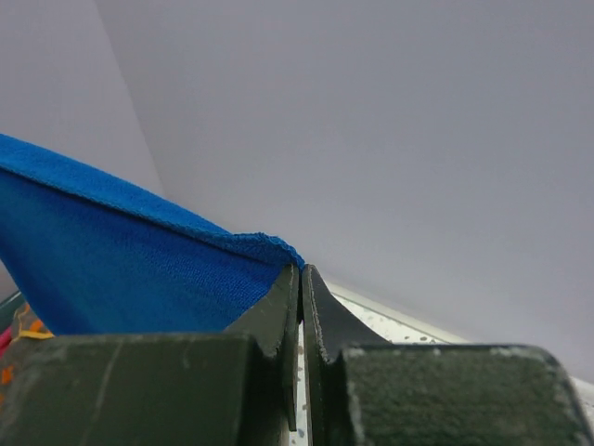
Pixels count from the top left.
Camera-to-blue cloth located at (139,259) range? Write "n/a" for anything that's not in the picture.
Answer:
~179 mm
